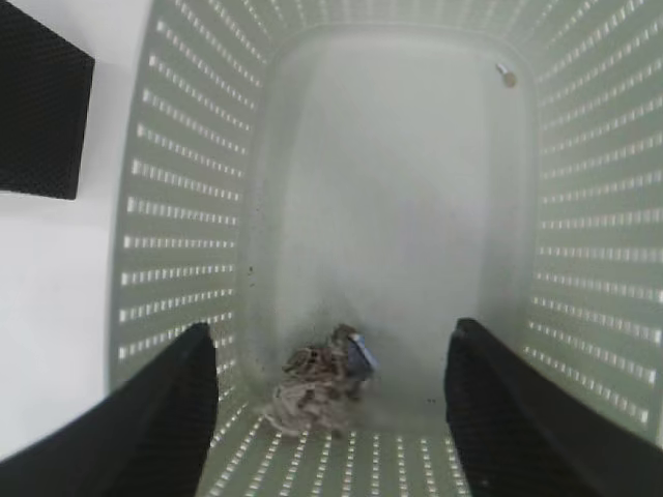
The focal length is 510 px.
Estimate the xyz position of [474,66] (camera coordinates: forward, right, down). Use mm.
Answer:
(231, 64, -73)

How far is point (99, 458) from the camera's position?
2.65 inches

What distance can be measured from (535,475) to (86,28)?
267mm

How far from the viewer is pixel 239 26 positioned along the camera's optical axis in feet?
0.67

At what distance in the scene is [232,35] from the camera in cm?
20.1

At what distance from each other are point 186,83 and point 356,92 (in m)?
0.09

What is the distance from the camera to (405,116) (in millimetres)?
233

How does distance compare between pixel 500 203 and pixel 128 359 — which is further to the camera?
pixel 500 203

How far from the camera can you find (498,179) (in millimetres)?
228

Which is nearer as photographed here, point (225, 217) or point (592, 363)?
point (592, 363)

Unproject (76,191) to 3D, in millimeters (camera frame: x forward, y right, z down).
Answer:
(247, -124, -18)

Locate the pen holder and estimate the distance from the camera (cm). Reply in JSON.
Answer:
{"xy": [36, 114], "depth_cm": 21.3}

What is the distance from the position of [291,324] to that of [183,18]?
13.4cm

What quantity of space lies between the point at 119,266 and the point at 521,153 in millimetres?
171

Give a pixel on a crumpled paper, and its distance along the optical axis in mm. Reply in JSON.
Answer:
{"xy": [318, 389], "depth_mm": 221}

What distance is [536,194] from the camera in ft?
0.72

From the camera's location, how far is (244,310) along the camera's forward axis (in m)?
0.23

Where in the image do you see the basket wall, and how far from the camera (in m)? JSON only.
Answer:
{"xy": [176, 227], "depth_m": 0.180}

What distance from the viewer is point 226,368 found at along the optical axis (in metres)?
0.22

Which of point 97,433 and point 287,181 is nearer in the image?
point 97,433
